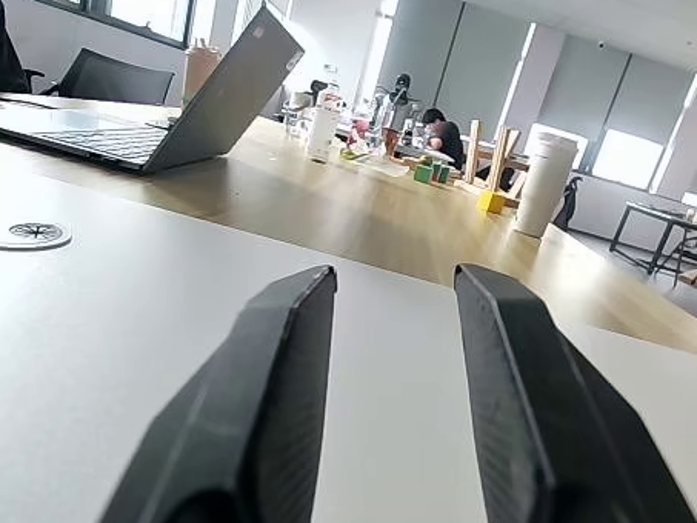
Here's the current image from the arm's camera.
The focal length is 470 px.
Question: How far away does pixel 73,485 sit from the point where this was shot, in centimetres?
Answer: Roughly 15.2 cm from the viewpoint.

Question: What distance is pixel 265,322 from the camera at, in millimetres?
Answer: The depth is 72 mm.

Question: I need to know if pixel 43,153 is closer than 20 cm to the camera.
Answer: no

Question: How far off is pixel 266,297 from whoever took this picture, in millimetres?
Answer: Roughly 81 mm from the viewpoint.

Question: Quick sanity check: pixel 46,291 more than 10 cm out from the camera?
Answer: yes

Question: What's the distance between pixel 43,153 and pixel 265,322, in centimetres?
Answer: Approximately 59.5 cm.

